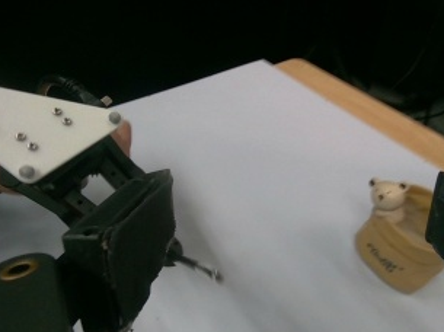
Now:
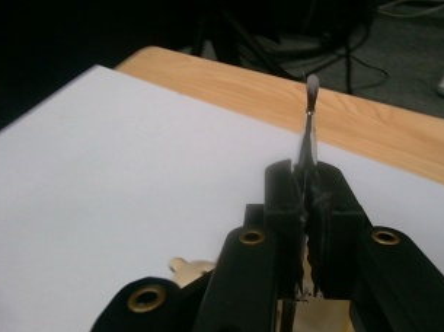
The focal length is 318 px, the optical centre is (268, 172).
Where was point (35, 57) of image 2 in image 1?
[186, 35]
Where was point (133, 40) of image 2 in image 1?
[255, 45]
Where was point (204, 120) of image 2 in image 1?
[344, 123]
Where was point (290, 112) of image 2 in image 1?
[404, 139]
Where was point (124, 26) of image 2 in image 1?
[253, 33]
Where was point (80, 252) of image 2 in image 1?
[253, 174]
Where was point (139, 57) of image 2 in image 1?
[289, 64]
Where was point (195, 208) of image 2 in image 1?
[335, 175]
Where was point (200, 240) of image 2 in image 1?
[337, 194]
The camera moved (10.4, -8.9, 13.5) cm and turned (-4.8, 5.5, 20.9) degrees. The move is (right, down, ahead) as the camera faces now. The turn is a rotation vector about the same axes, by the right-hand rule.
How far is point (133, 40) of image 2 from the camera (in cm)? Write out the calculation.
Same point in image 1: (255, 45)
Lens distortion: small
Without the rotation = (255, 45) rotated by (4.8, -5.5, -20.9) degrees = (172, 31)
Shift in x = 172 - 133 = 39 px
Pixels from centre = 172 - 268 = -96 px
Depth = (focal length × move right - pixels from centre × move ahead) / shift = (318 × 10.4 - (-96) × 13.5) / 39 = (3307.2 - (-1296)) / 39 = 4603.2 / 39 = 118.0 cm
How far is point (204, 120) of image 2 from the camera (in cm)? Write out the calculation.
Same point in image 1: (344, 123)
Lens distortion: small
Without the rotation = (344, 123) rotated by (4.8, -5.5, -20.9) degrees = (287, 78)
Shift in x = 287 - 204 = 83 px
Pixels from centre = 287 - 268 = 19 px
Depth = (focal length × move right - pixels from centre × move ahead) / shift = (318 × 10.4 - 19 × 13.5) / 83 = (3307.2 - 256.5) / 83 = 3050.7 / 83 = 36.8 cm
